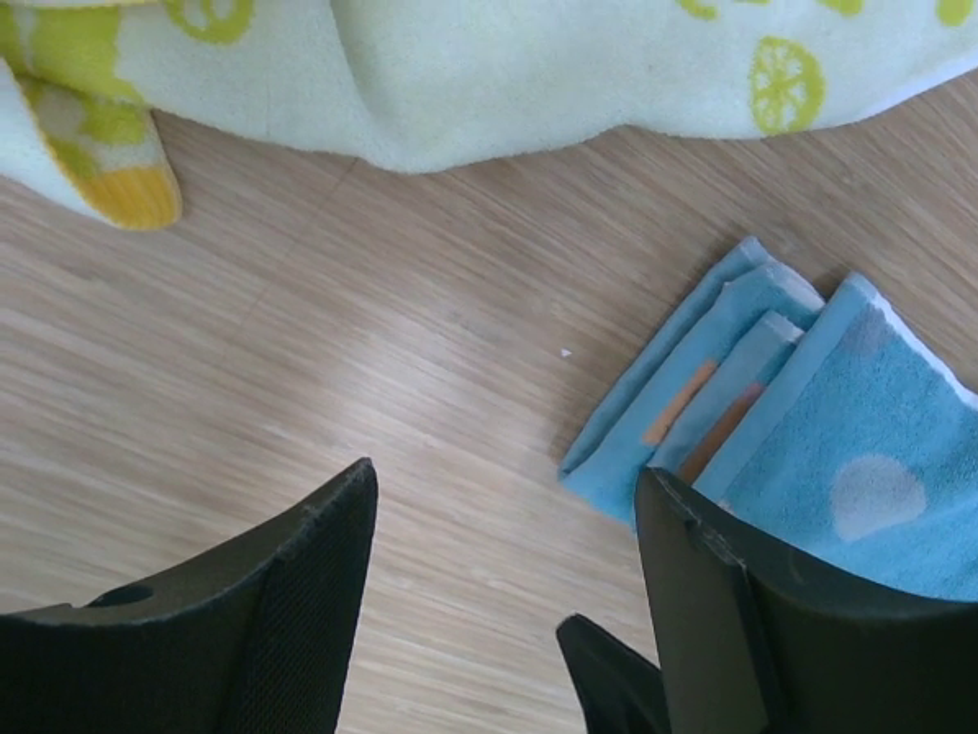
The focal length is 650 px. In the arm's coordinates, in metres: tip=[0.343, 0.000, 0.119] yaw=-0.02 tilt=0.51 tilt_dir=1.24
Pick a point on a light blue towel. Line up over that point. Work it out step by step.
Light blue towel: at (864, 459)
Where the gripper would land: (466, 338)
Offset right in the picture ≈ 0.173 m
Offset up in the picture ≈ -0.060 m
Picture right, in the arm's axes = (cos(yaw), sin(yaw)) = (cos(-0.02), sin(-0.02)) = (1.000, -0.020)
Picture up, in the arm's axes = (-sin(yaw), cos(yaw)) = (0.020, 1.000)
Move = offset right × picture right + offset up × picture up = 0.173 × (1.000, -0.020) + (-0.060) × (0.020, 1.000) = (0.172, -0.063) m
Target = tip + move = (0.343, 0.000) + (0.172, -0.063) = (0.515, -0.063) m
Distance to move = √(0.172² + (-0.063)²) = 0.183 m
Lined up before moving (within 0.02 m)? 0.183 ≥ 0.02, so no
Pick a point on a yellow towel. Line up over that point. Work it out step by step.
Yellow towel: at (410, 86)
Where the gripper would land: (466, 338)
Offset right in the picture ≈ -0.017 m
Offset up in the picture ≈ 0.087 m
Picture right, in the arm's axes = (cos(yaw), sin(yaw)) = (cos(-0.02), sin(-0.02)) = (1.000, -0.020)
Picture up, in the arm's axes = (-sin(yaw), cos(yaw)) = (0.020, 1.000)
Move = offset right × picture right + offset up × picture up = -0.017 × (1.000, -0.020) + 0.087 × (0.020, 1.000) = (-0.015, 0.087) m
Target = tip + move = (0.343, 0.000) + (-0.015, 0.087) = (0.328, 0.087) m
Distance to move = √((-0.015)² + 0.087²) = 0.088 m
Lined up before moving (within 0.02 m)? 0.088 ≥ 0.02, so no
